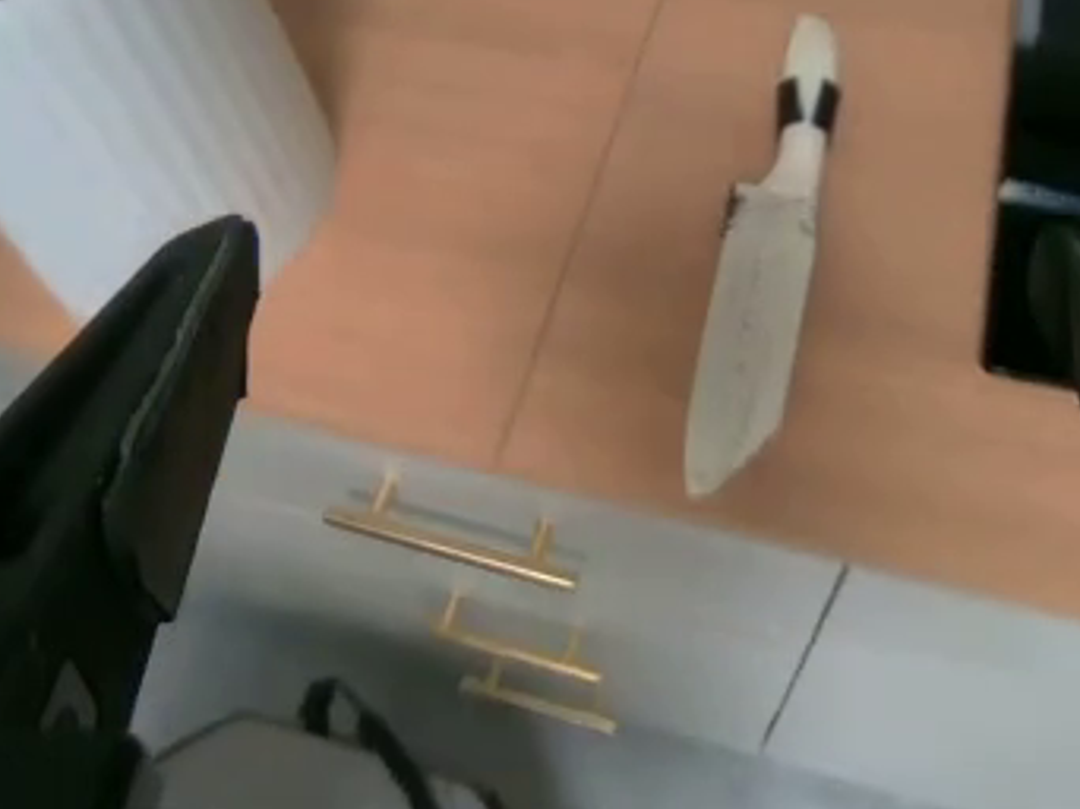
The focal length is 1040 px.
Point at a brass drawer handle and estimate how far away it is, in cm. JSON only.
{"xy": [367, 519], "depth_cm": 59.2}
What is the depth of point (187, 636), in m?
1.244
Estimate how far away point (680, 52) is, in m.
0.567
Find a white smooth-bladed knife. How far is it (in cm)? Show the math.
Position in the image: (775, 210)
Edges: (725, 250), (809, 266)
Size in the image = sqrt((809 - 725)**2 + (266 - 250)**2) = 86 px
Real size ~ 3.9 cm
Distance from the camera = focal length * real size / size in the image = 1040 * 3.9 / 86 = 47.2 cm
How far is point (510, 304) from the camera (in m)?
0.497
